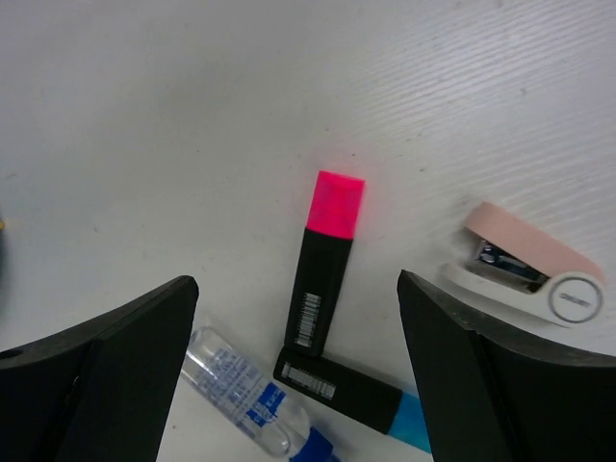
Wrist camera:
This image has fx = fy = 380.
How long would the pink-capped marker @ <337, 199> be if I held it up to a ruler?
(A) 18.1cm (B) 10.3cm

B

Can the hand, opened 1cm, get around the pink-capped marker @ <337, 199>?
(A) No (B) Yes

A

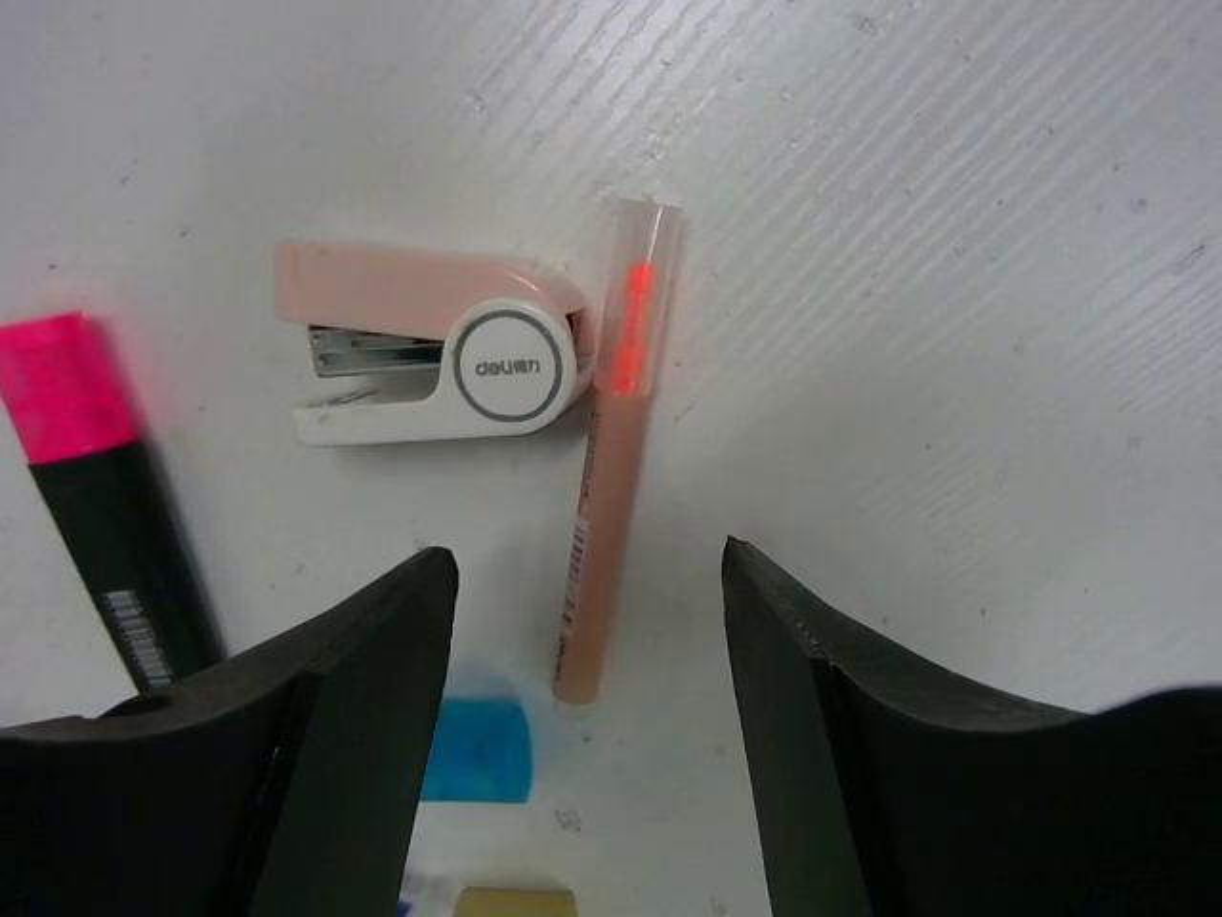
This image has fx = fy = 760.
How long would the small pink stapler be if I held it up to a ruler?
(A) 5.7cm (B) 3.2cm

A

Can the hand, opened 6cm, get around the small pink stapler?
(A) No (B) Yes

B

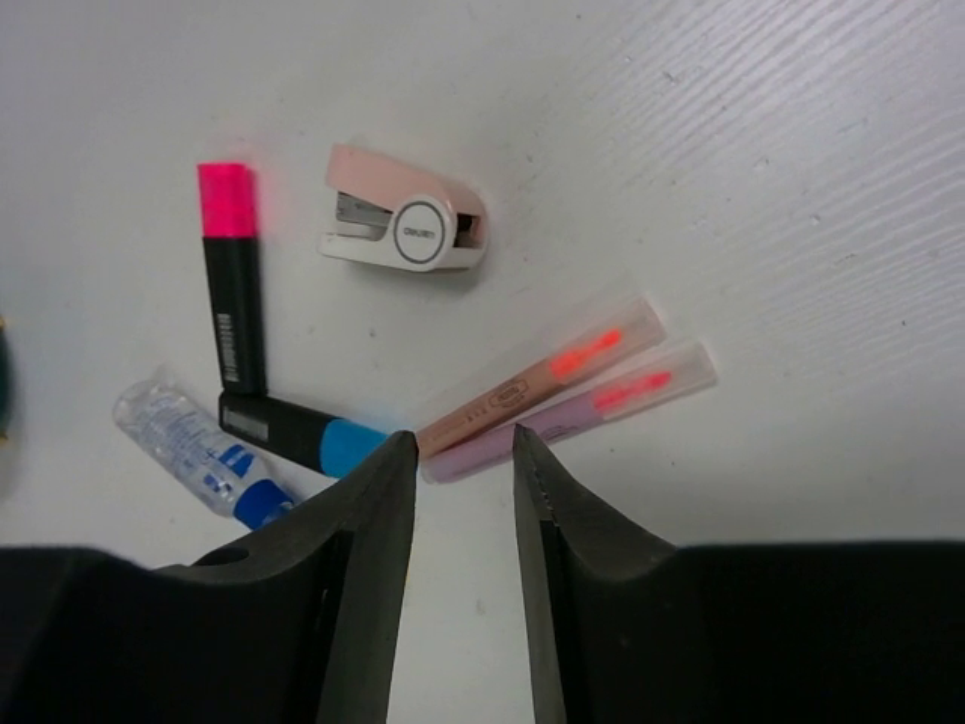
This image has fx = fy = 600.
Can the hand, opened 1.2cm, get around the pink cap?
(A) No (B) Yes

A

